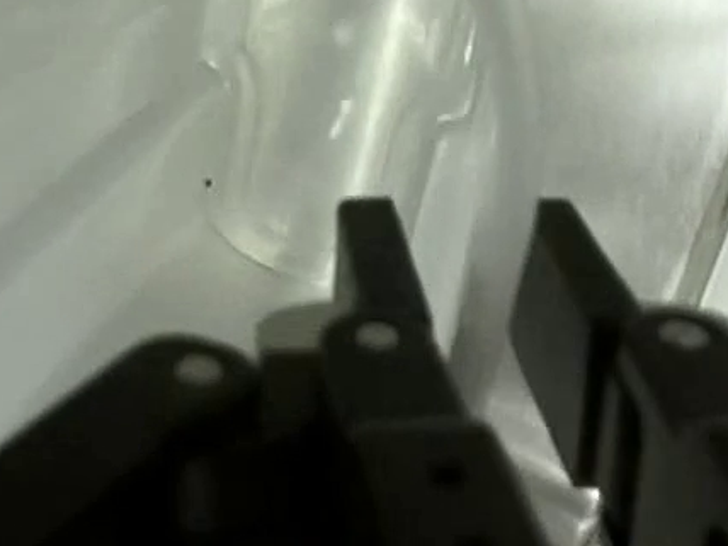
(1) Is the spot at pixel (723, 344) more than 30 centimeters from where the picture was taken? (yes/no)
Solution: no
